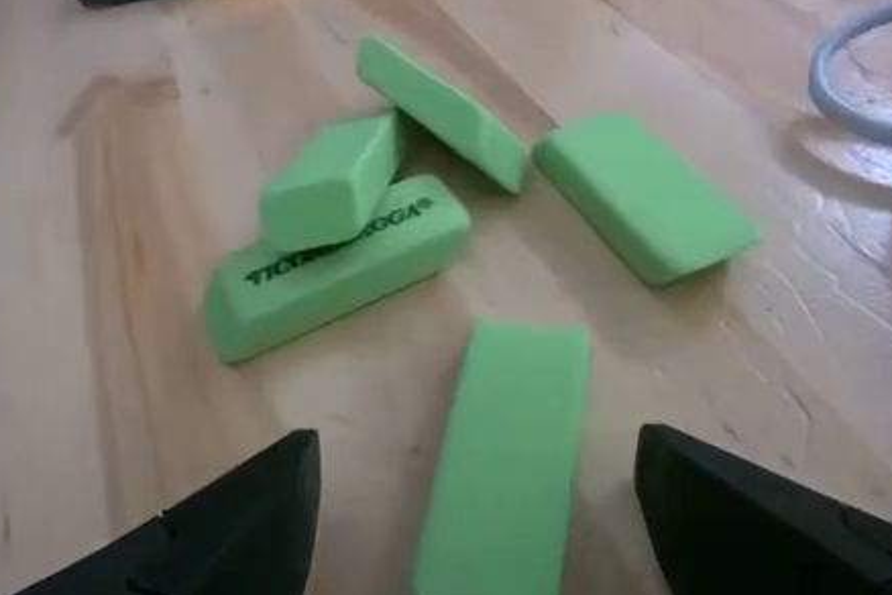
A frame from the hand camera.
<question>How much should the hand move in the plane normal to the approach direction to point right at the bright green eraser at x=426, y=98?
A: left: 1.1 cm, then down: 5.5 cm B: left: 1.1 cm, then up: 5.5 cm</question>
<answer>B</answer>
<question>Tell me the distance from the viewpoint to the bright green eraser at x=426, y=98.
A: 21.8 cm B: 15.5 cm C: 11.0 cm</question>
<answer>B</answer>
